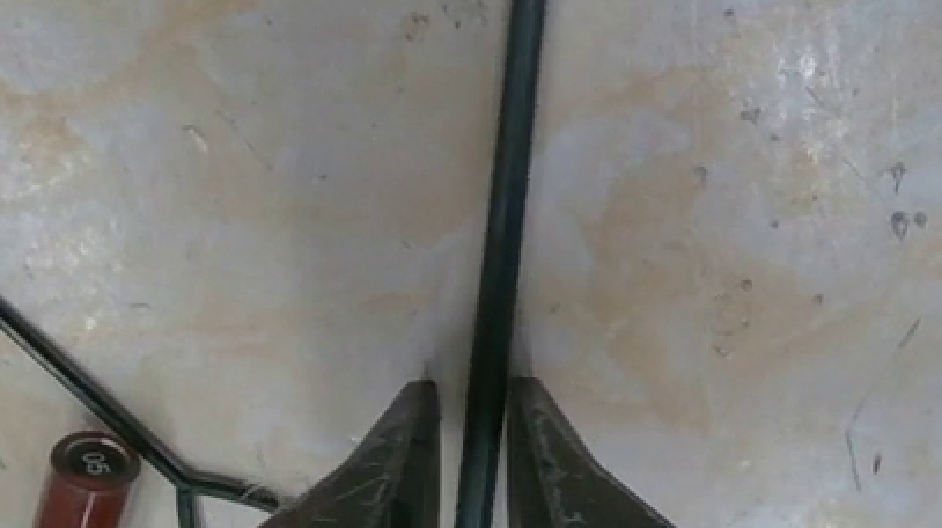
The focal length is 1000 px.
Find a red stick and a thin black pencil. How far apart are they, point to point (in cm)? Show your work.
Red stick: pixel (77, 512), depth ≈ 14.7 cm
Thin black pencil: pixel (501, 163), depth ≈ 13.4 cm
Difference in the image plane ≈ 8.0 cm
Depth difference = 14.7 - 13.4 = 1.3 cm
Distance = √(difference in the image plane² + depth difference²) = √(8.0² + 1.3²) = 8.1 cm
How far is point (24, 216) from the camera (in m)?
0.139
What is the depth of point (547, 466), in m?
0.107
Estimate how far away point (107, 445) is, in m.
0.153
